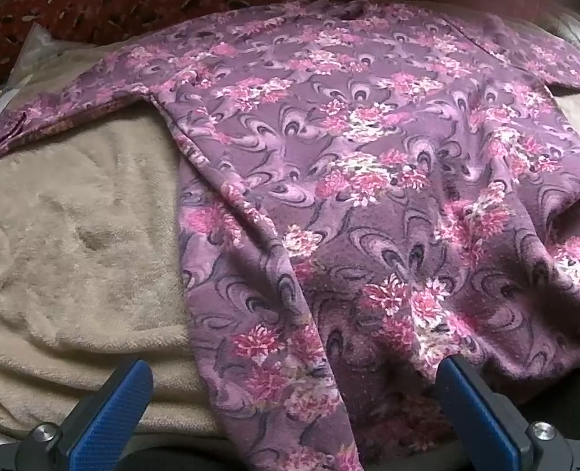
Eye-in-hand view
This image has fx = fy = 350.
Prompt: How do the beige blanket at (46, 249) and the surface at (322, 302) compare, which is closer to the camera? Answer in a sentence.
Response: Looking at the beige blanket at (46, 249) and the surface at (322, 302), the camera sits closer to the surface at (322, 302).

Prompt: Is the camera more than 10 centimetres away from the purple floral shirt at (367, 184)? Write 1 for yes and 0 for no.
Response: 1

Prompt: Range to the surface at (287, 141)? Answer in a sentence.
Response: The range from the camera to the surface at (287, 141) is 23.8 centimetres.

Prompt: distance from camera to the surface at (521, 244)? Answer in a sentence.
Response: The distance between the lens and the surface at (521, 244) is 15.7 centimetres.

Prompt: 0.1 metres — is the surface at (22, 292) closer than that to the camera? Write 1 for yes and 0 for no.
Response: 0

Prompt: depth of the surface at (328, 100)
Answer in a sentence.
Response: Relative to the camera, the surface at (328, 100) sits at a depth of 26.0 centimetres.

